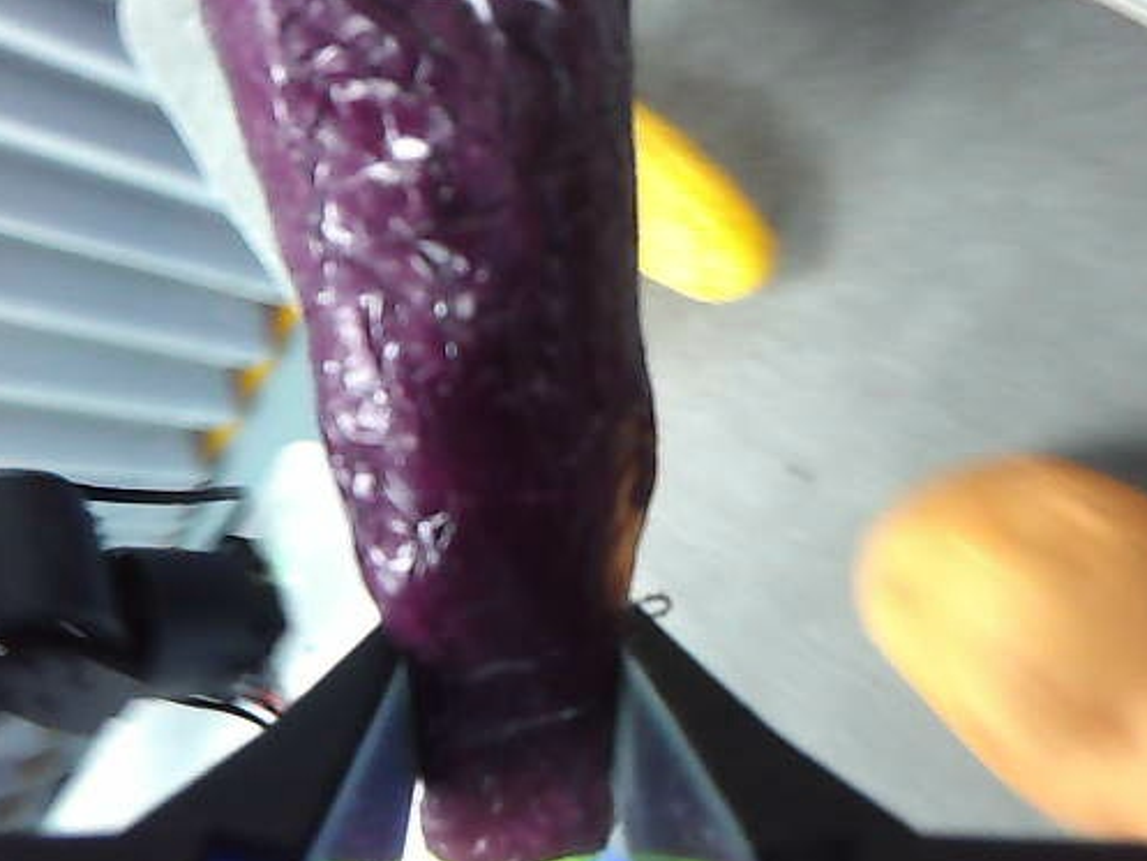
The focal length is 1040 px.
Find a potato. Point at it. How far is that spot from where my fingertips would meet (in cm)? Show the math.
Where the fingertips would meet: pixel (520, 631), depth ≈ 13.4 cm
Potato: pixel (1058, 642), depth ≈ 18.8 cm
Ahead = object depth − fingertip depth = 18.8 − 13.4 = 5.4 cm
Right of the fingertips ≈ 9.7 cm
Down from the fingertips ≈ 1.2 cm
Straight-line distance = √(ahead² + right² + down²) = √(5.4² + 9.7² + 1.2²) = 11.2 cm
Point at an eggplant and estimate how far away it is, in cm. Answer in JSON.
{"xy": [460, 271], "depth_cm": 8.6}
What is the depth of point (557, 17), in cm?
7.9
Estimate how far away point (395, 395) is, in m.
0.092
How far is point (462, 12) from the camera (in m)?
0.076
